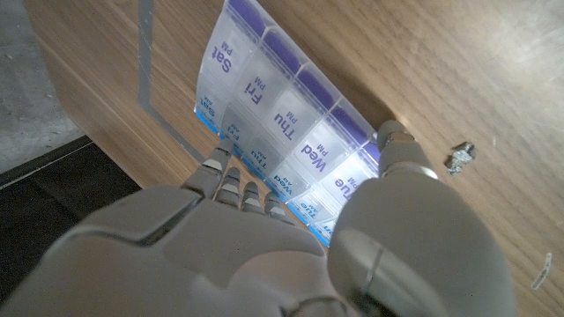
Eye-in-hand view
Distance of the box seen at (x=278, y=123) from the lens?
Answer:
14.7 cm
For pixel (x=88, y=200) and pixel (x=438, y=78), which is farther from the camera?
Answer:
pixel (x=88, y=200)
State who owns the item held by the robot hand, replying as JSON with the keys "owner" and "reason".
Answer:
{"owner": null, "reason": "The photo can't show who owns the item, so I can't tell."}
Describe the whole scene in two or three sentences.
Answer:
A grey robotic hand reaches in from the bottom of the view and grips a translucent pill organizer printed with purple day labels. Beneath it is a brown wood-grain surface with a grey strip on it and a couple of small scraps to the right. Grey flooring and a dark area are visible at the left.
Find the depth of the small scrap seen at (x=459, y=158).
Answer:
12.4 cm
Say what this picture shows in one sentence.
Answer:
A grey robotic hand is holding a translucent weekly pill organizer with purple and blue parts over a wood-grain surface.
